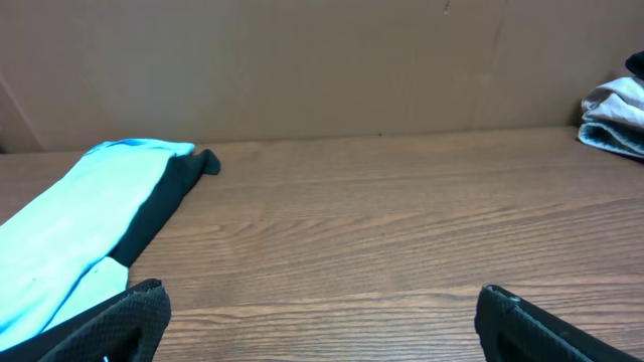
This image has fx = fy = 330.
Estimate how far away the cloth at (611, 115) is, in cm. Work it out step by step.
True size ≈ 12.5 cm
Opposite edges: (611, 81), (611, 151)
Size in the image = 151 − 81 = 70 px
Distance from the camera = focal length × true size ÷ size in the image = 330 × 12.5 ÷ 70 = 58.9 cm
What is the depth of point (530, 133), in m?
0.632
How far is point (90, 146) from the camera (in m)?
0.598
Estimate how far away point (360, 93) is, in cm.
57.8
